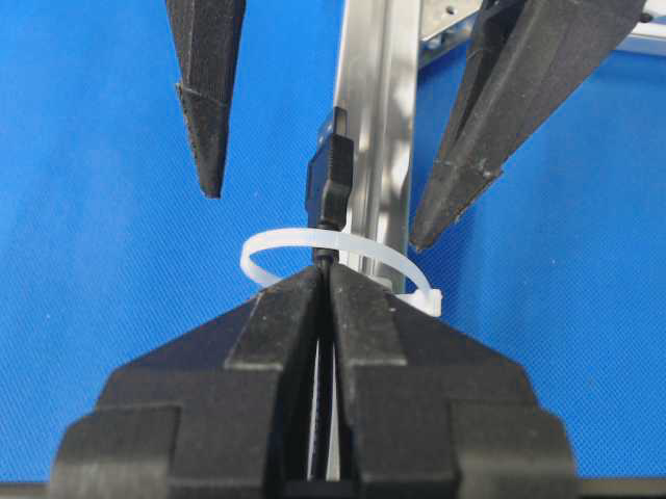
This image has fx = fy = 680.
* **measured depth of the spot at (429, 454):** 0.077 m
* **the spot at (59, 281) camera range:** 0.238 m
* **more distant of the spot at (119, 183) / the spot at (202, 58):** the spot at (119, 183)
